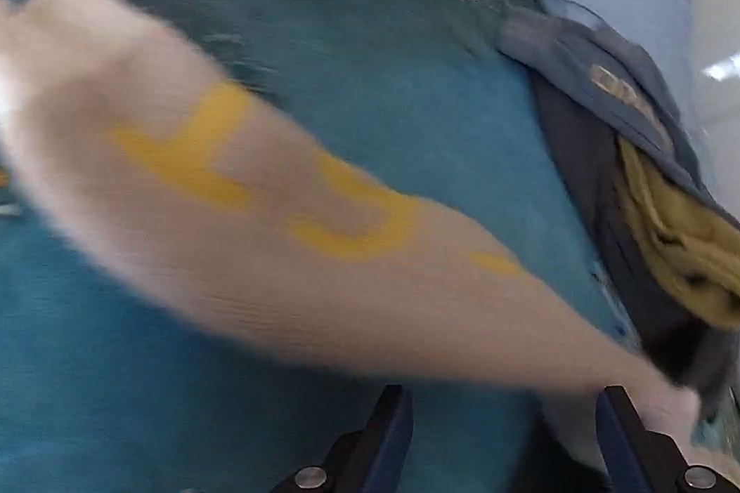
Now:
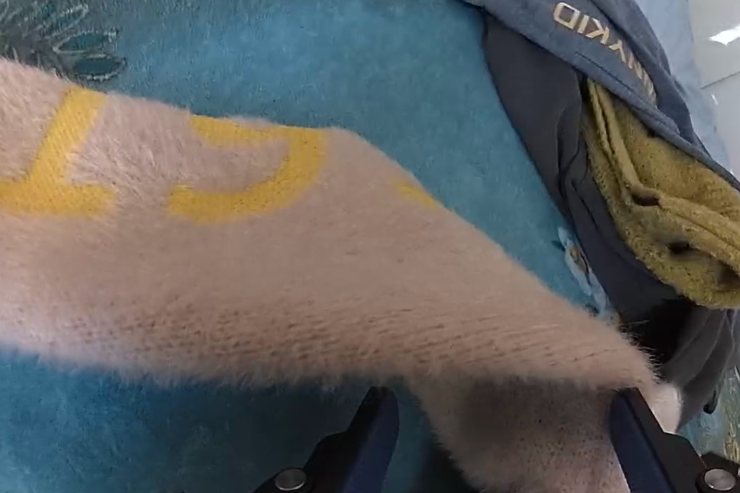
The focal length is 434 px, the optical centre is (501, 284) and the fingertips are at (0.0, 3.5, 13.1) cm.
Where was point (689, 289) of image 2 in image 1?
[704, 313]
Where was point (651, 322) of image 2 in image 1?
[667, 342]
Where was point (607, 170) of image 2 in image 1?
[636, 214]
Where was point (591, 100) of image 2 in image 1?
[621, 153]
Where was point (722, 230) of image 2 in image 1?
[730, 265]
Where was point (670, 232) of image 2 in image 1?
[688, 266]
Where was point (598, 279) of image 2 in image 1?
[624, 307]
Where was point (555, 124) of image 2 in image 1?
[593, 174]
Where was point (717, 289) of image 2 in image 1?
[727, 314]
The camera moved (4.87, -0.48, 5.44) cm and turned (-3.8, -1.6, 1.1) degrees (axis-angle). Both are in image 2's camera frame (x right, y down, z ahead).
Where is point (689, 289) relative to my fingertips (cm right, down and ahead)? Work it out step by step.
In image 1: (704, 313)
Lens distortion: too large to triangulate
Depth by eye ≈ 25.4 cm
Right of the camera ≈ 11.8 cm
Down from the camera ≈ 0.3 cm
From the fingertips = (right, down, depth) − fingertips = (11.8, 0.3, 25.4) − (0.0, 3.5, 13.1) = (11.8, -3.2, 12.3) cm
Between the fingers? no
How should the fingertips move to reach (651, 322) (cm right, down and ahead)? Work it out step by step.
In image 1: (667, 342)
Lens distortion: too large to triangulate
Depth by eye ≈ 33.5 cm
Right of the camera ≈ 12.1 cm
Down from the camera ≈ 3.1 cm
From the fingertips = (right, down, depth) − fingertips = (12.1, 3.1, 33.5) − (0.0, 3.5, 13.1) = (12.1, -0.4, 20.4) cm
Between the fingers? no
